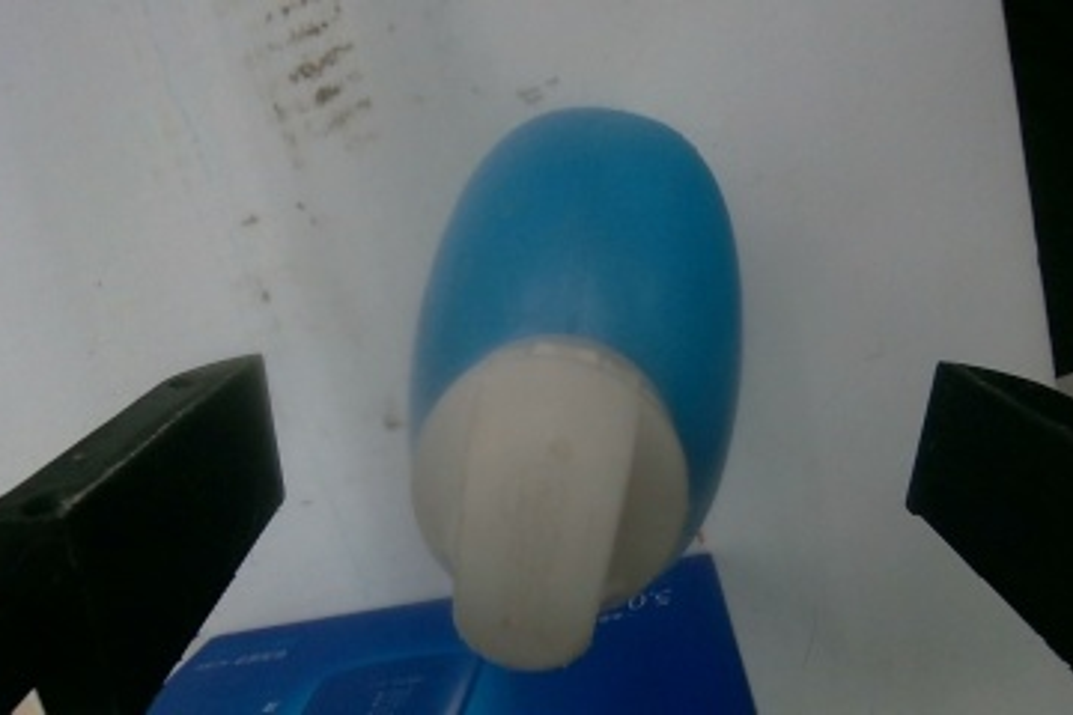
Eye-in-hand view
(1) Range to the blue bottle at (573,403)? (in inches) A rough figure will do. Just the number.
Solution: 3
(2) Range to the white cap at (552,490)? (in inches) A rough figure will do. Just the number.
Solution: 3
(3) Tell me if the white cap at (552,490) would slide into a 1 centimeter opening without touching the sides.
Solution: no
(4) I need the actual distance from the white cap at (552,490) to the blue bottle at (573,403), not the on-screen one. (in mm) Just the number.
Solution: 9
